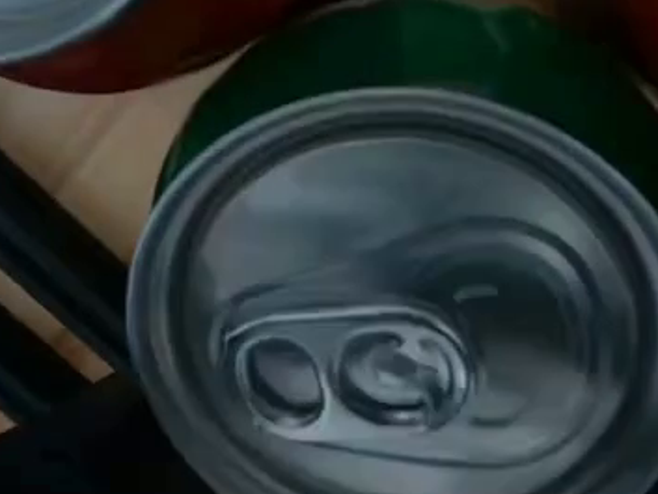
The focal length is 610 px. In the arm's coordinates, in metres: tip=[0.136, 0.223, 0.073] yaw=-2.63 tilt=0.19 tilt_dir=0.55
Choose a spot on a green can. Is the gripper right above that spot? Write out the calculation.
Green can: at (414, 306)
Going straight down, the gripper lands at: (409, 342)
Offset right in the picture ≈ 0.004 m
Offset up in the picture ≈ 0.028 m
Picture right, in the arm's axes = (cos(yaw), sin(yaw)) = (cos(-2.63), sin(-2.63)) = (-0.872, -0.490)
Picture up, in the arm's axes = (-sin(yaw), cos(yaw)) = (0.490, -0.872)
Move = offset right · picture right + offset up · picture up = 0.004 · (-0.872, -0.490) + 0.028 · (0.490, -0.872) = (0.010, -0.026) m
Goal = tip + move = (0.136, 0.223) + (0.010, -0.026) = (0.146, 0.197) m
Length of the move = √(0.010² + (-0.026)²) = 0.028 m
Lined up (within 0.02 m)? 0.028 ≥ 0.02, so no
